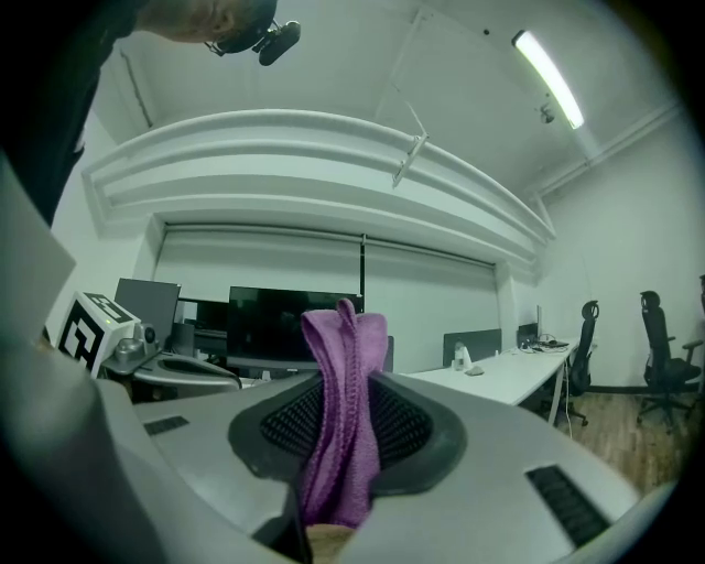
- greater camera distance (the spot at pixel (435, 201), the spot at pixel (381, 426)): the spot at pixel (435, 201)
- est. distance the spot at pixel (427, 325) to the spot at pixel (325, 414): 143 cm
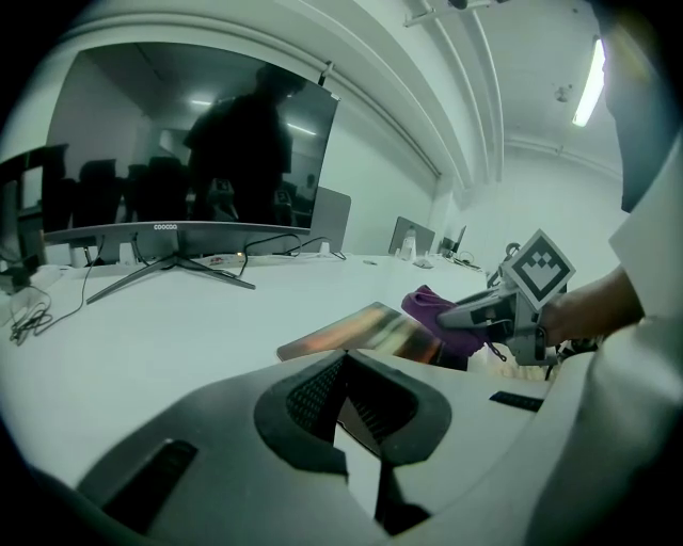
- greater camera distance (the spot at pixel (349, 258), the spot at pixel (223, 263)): the spot at pixel (349, 258)
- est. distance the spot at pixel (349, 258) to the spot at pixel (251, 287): 46 cm
